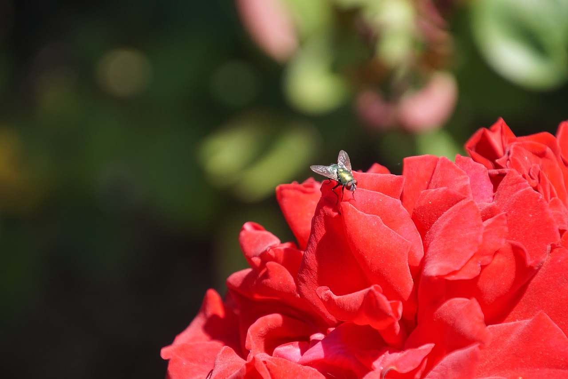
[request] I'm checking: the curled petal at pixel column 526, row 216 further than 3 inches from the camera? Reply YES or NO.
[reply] YES.
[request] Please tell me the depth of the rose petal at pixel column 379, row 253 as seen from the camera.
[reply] About 7.6 inches.
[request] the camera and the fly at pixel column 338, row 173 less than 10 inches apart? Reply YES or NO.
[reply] YES.
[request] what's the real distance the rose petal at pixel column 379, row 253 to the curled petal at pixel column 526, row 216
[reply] About 1.3 inches.
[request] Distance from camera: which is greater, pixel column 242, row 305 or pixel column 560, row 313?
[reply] Pixel column 242, row 305.
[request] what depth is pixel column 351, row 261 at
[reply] About 7.9 inches.
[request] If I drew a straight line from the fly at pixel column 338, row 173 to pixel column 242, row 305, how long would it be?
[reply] About 1.7 inches.
